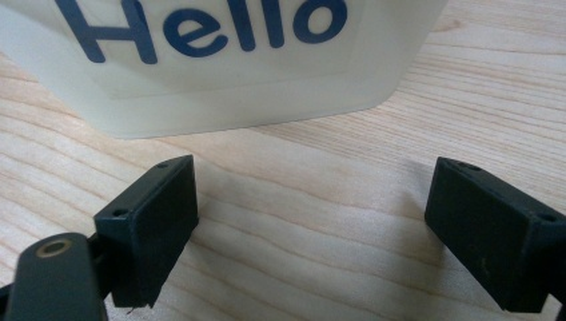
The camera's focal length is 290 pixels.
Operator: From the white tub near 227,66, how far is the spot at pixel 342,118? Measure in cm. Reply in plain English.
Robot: The vector from the white tub near 227,66 to the spot at pixel 342,118 has a length of 5.4 cm.
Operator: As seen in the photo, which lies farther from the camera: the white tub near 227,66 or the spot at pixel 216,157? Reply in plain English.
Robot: Ranking the white tub near 227,66 and the spot at pixel 216,157 by depth, the farther comes out as the spot at pixel 216,157.
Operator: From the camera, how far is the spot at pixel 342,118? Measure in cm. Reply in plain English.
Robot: The spot at pixel 342,118 lies at roughly 11.7 cm from the camera.
